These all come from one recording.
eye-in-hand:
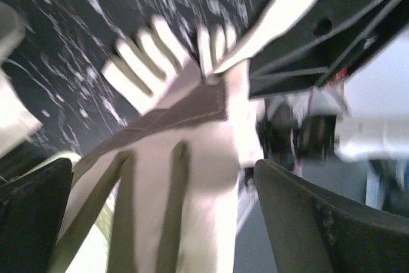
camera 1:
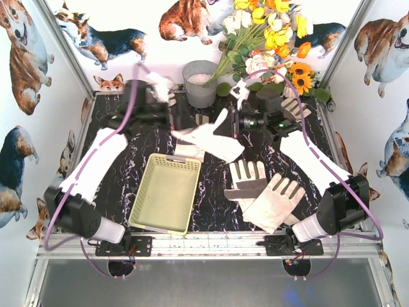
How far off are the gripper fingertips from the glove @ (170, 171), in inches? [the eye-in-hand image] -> About 0.4 in from the glove @ (170, 171).
